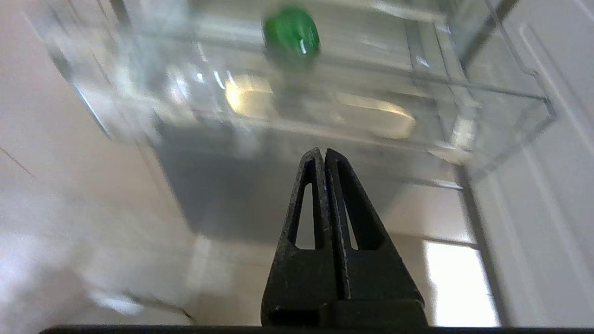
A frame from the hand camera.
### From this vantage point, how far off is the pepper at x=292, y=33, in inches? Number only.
15.9

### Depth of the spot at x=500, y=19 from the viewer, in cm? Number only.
35.6

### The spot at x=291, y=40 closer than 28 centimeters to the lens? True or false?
false

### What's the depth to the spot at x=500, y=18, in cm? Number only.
35.9

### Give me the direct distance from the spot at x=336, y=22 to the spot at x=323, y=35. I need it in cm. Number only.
3.0

